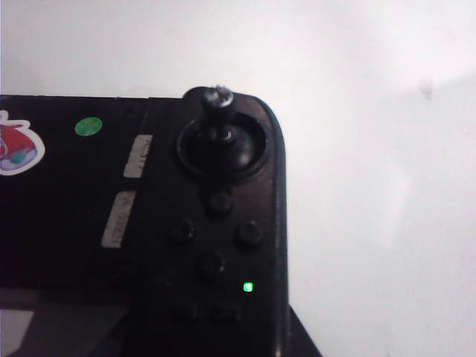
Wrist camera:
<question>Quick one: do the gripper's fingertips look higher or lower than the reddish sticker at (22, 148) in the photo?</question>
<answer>lower</answer>
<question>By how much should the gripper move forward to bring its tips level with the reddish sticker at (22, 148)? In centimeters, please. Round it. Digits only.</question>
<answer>5</answer>
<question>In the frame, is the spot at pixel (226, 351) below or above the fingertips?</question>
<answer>below</answer>
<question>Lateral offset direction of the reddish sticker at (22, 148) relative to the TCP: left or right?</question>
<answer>left</answer>
